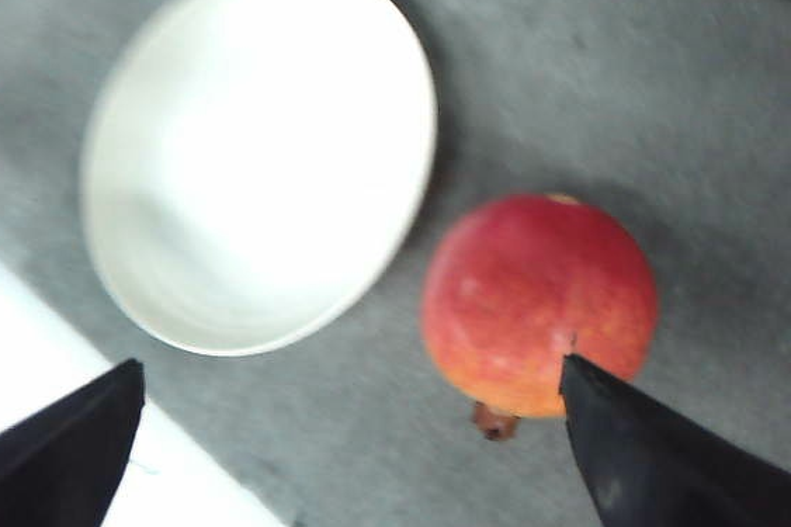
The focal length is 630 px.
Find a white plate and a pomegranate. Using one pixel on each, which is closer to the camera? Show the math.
White plate: at (262, 135), depth ≈ 34.2 cm
Pomegranate: at (535, 280), depth ≈ 20.1 cm
Compare the depths: 20.1 < 34.2
Closer to the camera: pomegranate
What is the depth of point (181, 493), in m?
0.323
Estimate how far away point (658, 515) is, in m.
0.092
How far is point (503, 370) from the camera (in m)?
0.201
